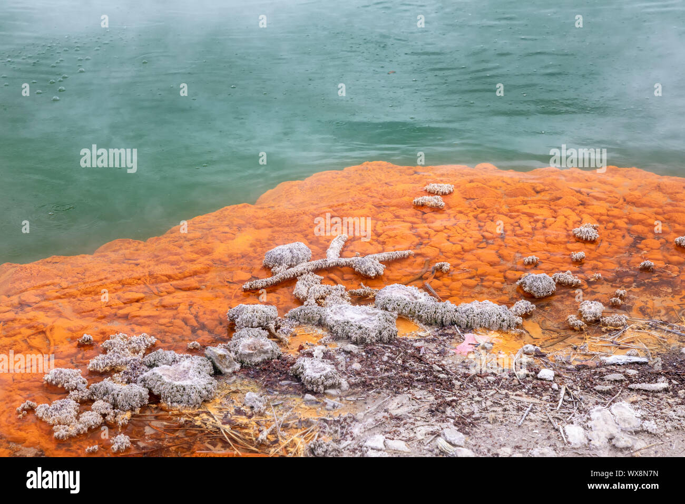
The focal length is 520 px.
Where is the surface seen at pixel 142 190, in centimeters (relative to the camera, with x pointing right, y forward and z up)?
(-401, 1033, 124)

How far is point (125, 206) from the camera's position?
971cm

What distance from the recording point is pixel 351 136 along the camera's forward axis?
12648mm

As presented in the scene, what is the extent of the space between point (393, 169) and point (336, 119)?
3.48 m

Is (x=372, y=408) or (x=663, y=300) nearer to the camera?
(x=372, y=408)

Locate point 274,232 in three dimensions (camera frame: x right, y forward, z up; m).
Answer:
(-1.12, 8.46, 0.31)

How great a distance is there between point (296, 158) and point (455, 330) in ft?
23.1

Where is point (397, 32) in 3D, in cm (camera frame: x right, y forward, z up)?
(195, 1828, 776)

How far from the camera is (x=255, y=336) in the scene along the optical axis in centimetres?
550

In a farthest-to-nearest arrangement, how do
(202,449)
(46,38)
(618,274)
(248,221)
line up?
(46,38), (248,221), (618,274), (202,449)

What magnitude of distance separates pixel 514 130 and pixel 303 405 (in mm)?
10543

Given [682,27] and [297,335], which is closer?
[297,335]

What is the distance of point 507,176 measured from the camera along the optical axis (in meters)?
10.4

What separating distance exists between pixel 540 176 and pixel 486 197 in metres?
1.78

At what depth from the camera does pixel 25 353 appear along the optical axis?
18.4 feet

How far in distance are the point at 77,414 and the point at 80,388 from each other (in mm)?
352

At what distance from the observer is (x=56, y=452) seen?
13.7 feet

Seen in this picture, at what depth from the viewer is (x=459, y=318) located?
18.9 ft

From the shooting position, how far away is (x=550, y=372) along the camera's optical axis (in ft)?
15.8

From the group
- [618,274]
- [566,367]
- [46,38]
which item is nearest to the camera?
[566,367]

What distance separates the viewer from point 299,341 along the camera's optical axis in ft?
18.3

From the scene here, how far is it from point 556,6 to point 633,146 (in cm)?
970

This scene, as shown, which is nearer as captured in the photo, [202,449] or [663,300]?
[202,449]
